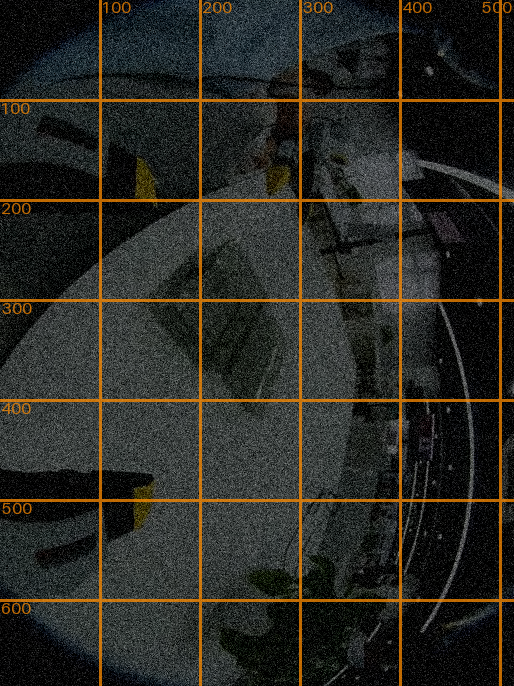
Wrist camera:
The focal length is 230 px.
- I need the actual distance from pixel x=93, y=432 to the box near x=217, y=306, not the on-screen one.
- 9.5 inches
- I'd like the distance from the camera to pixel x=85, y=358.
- 6.7 inches
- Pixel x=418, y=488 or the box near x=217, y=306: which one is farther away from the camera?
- pixel x=418, y=488
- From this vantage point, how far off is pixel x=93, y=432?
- 6.5 inches
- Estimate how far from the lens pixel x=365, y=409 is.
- 136.2 inches
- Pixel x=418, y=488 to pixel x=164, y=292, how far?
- 270.6 inches
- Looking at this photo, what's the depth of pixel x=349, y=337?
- 148.3 inches
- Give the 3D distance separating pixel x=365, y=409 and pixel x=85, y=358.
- 160.7 inches
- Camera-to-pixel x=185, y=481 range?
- 9.7 inches
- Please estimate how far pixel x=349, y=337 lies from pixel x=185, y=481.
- 156.6 inches
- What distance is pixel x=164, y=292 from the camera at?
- 10.1 inches
